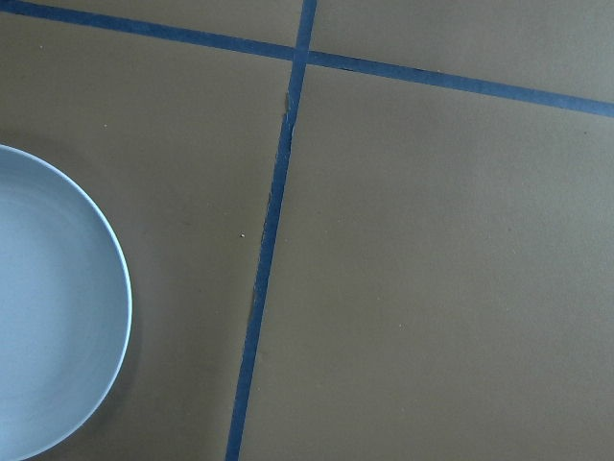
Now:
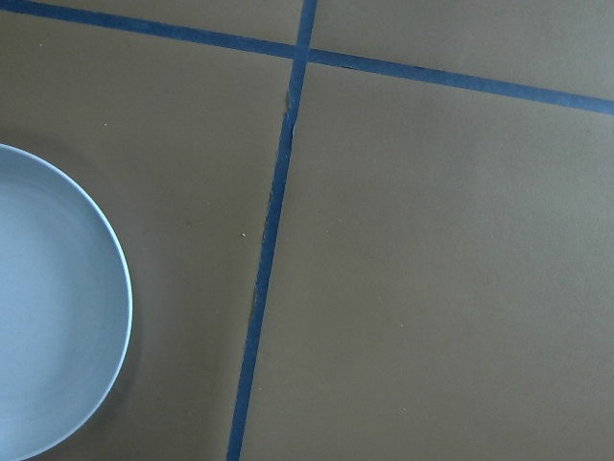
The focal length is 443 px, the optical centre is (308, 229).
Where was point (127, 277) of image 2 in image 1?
[126, 277]
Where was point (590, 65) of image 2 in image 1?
[587, 68]
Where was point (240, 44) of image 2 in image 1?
[239, 46]
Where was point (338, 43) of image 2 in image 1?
[337, 45]
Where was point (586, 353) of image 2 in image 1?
[584, 354]
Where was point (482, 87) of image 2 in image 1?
[480, 89]
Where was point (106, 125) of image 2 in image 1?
[105, 126]
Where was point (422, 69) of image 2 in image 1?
[421, 71]
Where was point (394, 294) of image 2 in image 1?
[393, 295]
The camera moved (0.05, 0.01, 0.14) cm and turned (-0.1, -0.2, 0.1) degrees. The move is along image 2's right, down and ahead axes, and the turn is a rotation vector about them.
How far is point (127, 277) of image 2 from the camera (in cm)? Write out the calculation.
In image 1: (126, 277)
Lens distortion: small
Corrected for the turn = (126, 277) rotated by (0.1, 0.2, -0.1) degrees = (128, 276)
Disparity in x = 128 - 127 = 1 px, too small to triangulate
Depth ≈ 30.8 cm
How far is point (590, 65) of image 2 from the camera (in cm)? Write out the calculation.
In image 1: (587, 68)
Lens distortion: small
Corrected for the turn = (587, 68) rotated by (0.1, 0.2, -0.1) degrees = (589, 66)
Disparity in x = 589 - 590 = -1 px, too small to triangulate
Depth ≈ 33.3 cm
